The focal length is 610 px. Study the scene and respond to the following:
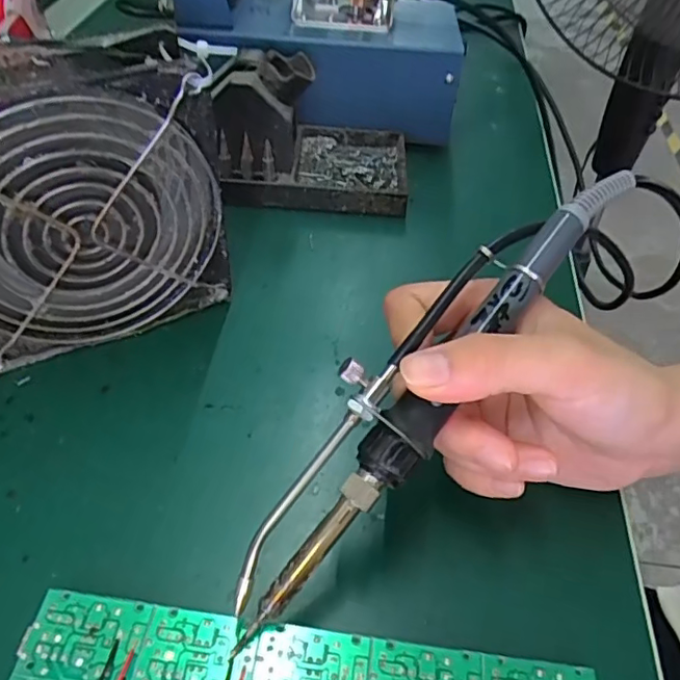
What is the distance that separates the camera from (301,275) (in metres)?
0.329

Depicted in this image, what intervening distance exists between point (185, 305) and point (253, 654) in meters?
0.169

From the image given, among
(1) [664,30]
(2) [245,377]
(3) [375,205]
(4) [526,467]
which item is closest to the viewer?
(4) [526,467]

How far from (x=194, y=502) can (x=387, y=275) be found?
16.3 centimetres

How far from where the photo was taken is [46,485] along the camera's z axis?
237 millimetres

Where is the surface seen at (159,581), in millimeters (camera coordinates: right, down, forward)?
(-63, 84, 213)

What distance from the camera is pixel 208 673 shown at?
185 mm

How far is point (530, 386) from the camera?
0.197m

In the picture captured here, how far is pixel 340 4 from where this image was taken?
40.4 centimetres

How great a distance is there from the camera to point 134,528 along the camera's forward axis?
0.746ft

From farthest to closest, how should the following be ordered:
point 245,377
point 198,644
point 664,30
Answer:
1. point 664,30
2. point 245,377
3. point 198,644

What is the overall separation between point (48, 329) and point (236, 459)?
0.102 meters

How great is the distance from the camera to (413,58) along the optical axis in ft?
1.236

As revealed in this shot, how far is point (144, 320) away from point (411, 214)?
17.9 cm

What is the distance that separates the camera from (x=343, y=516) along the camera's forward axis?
0.644 feet

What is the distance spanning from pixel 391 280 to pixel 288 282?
2.24 inches

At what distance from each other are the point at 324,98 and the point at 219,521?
11.63 inches

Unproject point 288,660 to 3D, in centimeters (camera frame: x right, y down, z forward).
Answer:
(-1.6, 9.8, 18.8)

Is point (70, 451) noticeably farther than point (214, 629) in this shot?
Yes

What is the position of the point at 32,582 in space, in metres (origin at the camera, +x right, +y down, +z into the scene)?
(-0.107, 0.085, 0.214)

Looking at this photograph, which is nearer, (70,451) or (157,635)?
(157,635)

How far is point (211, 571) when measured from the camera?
8.50 inches

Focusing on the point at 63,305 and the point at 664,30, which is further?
the point at 664,30
